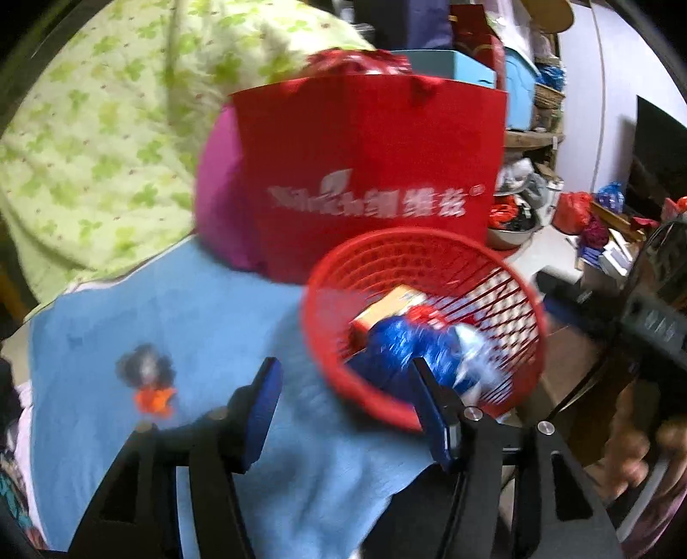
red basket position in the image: (507, 275)
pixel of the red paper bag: (369, 171)
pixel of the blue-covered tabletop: (171, 310)
